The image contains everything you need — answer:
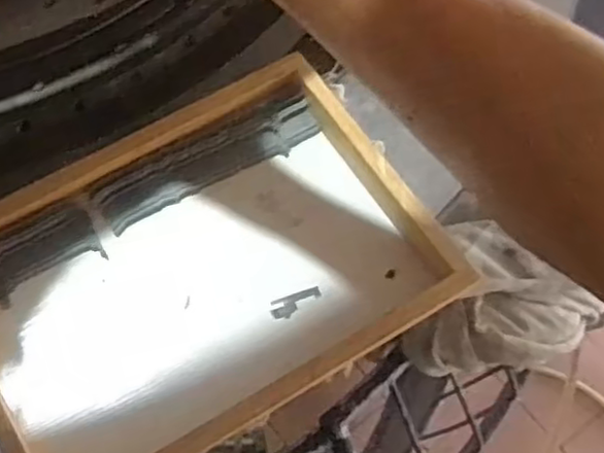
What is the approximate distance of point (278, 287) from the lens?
46.3cm

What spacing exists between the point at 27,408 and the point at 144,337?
86mm

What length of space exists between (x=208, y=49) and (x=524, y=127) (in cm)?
31.5

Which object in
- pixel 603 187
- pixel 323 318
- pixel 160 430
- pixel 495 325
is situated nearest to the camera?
pixel 603 187

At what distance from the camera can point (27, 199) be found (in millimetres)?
442

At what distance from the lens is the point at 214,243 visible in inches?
18.38

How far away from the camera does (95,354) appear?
0.429m

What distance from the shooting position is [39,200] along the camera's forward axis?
0.444 metres

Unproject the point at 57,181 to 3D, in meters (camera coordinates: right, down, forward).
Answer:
(-0.163, -0.030, 0.450)

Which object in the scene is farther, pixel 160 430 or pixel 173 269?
pixel 173 269

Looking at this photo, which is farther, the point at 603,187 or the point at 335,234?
the point at 335,234

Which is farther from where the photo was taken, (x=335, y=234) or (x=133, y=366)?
(x=335, y=234)

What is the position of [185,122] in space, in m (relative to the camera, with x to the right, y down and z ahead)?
(-0.081, -0.071, 0.477)

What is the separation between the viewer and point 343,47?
0.302 metres

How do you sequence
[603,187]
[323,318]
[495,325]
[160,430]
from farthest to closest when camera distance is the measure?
1. [495,325]
2. [323,318]
3. [160,430]
4. [603,187]

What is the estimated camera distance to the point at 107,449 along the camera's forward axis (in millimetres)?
398

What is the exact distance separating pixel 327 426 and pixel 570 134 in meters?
0.429

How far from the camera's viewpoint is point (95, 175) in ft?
1.503

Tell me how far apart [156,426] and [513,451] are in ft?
4.321

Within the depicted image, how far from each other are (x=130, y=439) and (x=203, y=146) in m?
0.199

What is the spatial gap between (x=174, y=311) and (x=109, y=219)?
0.249 ft

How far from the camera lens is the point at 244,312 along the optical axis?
0.454 m

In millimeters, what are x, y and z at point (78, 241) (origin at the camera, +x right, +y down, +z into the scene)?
(-147, 10, 446)
